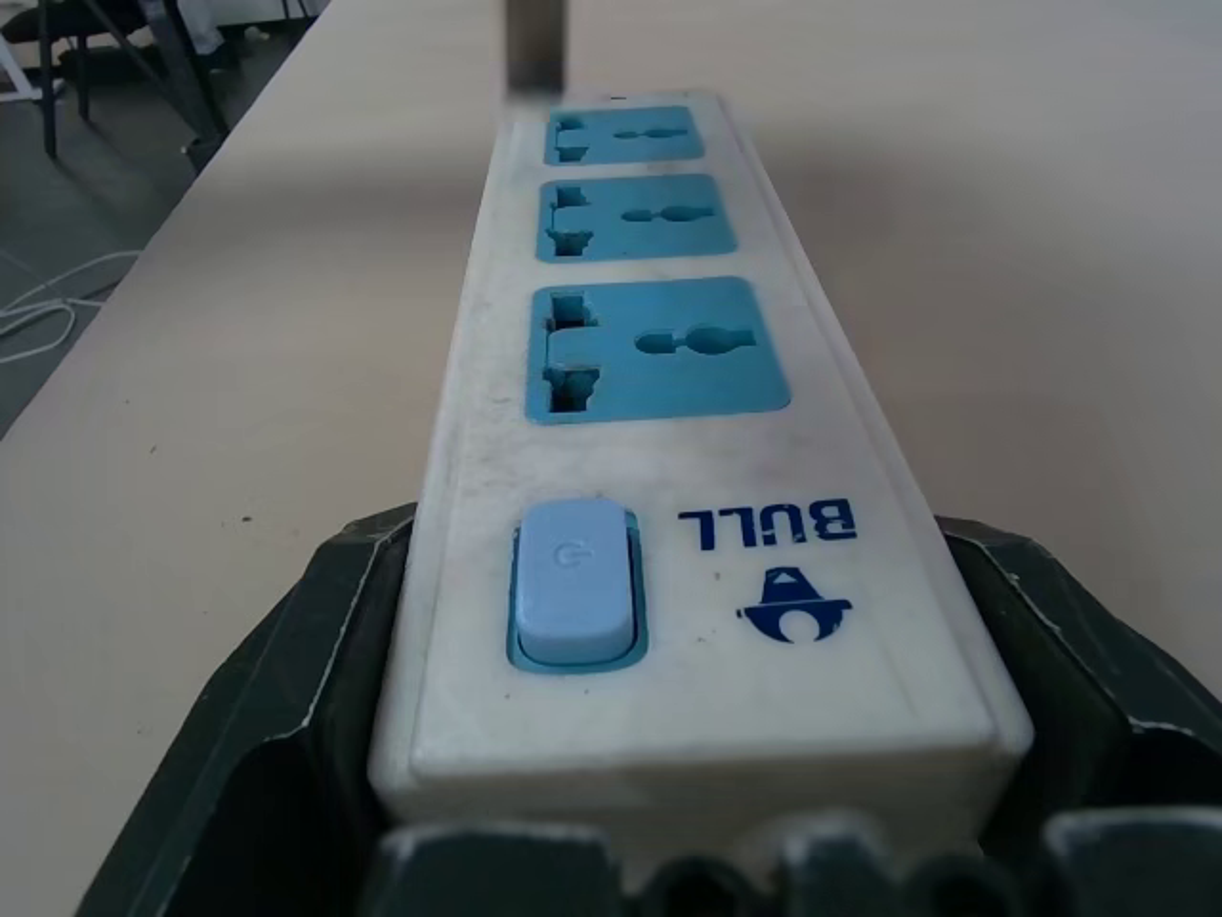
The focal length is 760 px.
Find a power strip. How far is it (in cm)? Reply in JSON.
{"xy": [690, 629], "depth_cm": 6.7}
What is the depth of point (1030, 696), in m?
0.065
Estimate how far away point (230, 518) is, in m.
0.152
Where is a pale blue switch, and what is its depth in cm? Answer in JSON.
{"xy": [575, 568], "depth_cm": 6.9}
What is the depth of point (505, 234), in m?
0.127
